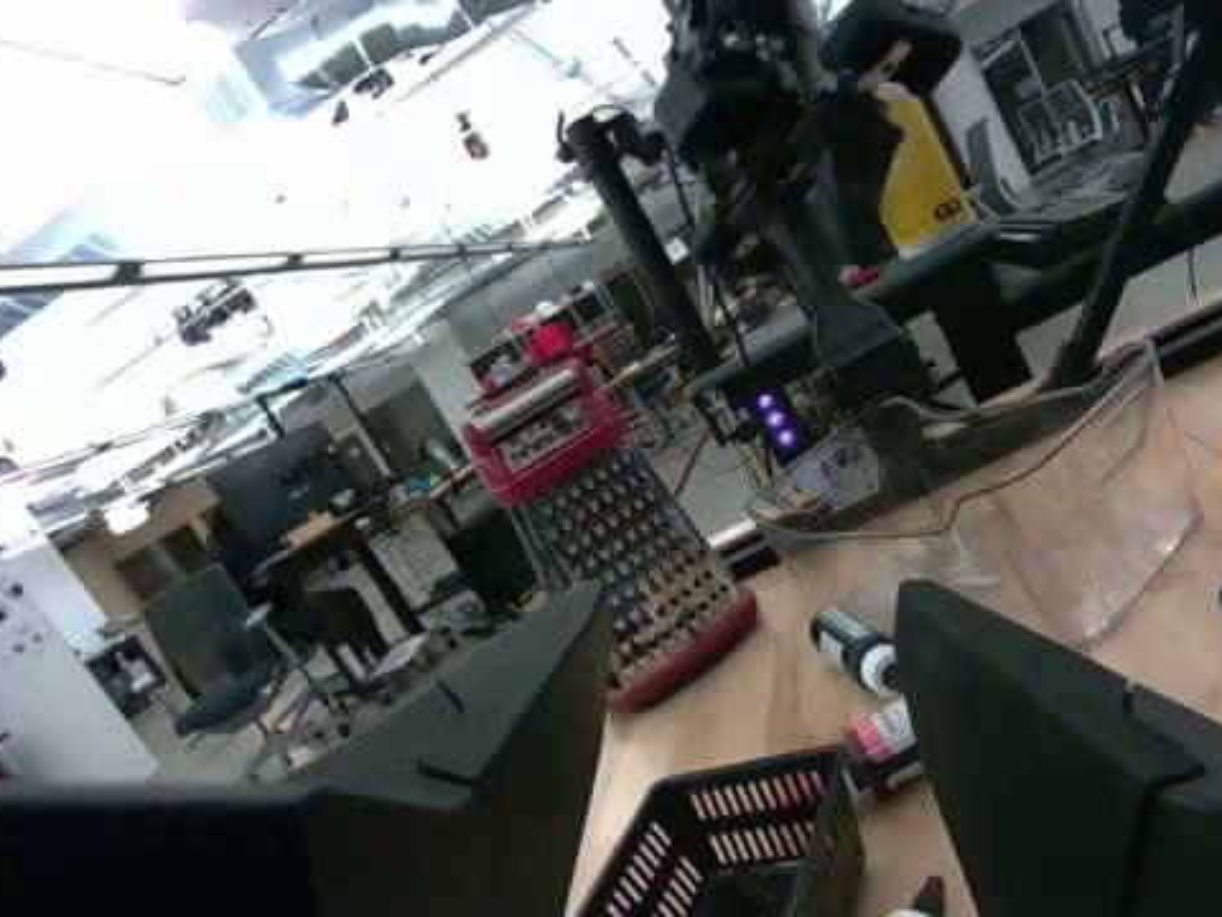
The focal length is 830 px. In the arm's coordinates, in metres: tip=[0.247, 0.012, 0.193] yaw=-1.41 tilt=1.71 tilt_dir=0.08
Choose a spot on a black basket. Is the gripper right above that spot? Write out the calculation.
Black basket: pixel (739, 844)
Going straight down, the gripper lands: below the picture
Error right in the picture: about -0.095 m
Error up in the picture: about 0.255 m
Picture right, in the arm's axes = (cos(yaw), sin(yaw)) = (cos(-1.41), sin(-1.41)) = (0.160, -0.987)
Picture up, in the arm's axes = (-sin(yaw), cos(yaw)) = (0.987, 0.160)
Move = error right * picture right + error up * picture up = -0.095 * (0.160, -0.987) + 0.255 * (0.987, 0.160) = (0.236, 0.135) m
Target = tip + move = (0.247, 0.012) + (0.236, 0.135) = (0.483, 0.147) m
Distance to move = sqrt(0.236^2 + 0.135^2) = 0.272 m
Lined up (within 0.02 m)? 0.272 >= 0.02, so no
